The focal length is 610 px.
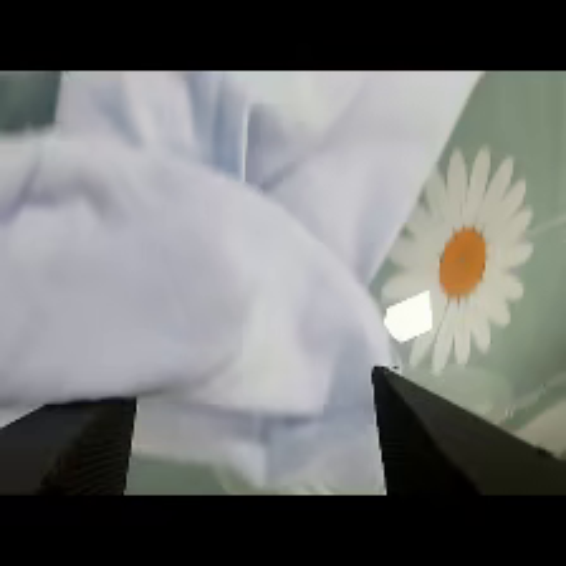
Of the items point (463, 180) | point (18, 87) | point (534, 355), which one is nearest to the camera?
point (18, 87)

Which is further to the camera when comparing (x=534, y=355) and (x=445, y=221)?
(x=534, y=355)

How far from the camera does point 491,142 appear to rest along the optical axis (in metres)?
0.324

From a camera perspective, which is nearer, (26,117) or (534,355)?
(26,117)

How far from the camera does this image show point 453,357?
13.84 inches

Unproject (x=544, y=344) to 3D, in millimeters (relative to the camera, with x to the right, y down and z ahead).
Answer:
(185, 34, 399)

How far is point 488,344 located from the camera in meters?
0.367

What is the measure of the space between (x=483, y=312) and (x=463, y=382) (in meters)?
0.044

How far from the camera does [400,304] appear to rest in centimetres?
31.8

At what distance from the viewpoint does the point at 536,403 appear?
16.15 inches

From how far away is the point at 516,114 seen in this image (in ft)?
1.082

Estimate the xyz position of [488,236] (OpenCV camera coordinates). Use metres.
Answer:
(0.127, -0.032, 0.342)

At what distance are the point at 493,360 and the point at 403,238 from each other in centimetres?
11.9

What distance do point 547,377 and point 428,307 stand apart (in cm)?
13.9

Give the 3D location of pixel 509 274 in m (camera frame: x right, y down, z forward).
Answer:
(0.146, -0.011, 0.361)

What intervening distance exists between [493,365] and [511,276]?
5.6 cm

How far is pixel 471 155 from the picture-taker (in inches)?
12.54

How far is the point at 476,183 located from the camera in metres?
0.326

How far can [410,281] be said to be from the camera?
318mm

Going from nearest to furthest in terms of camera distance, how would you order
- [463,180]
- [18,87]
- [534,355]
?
[18,87]
[463,180]
[534,355]

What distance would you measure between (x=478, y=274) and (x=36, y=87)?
0.828 ft

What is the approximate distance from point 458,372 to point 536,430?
10.7cm

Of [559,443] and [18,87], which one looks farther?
[559,443]
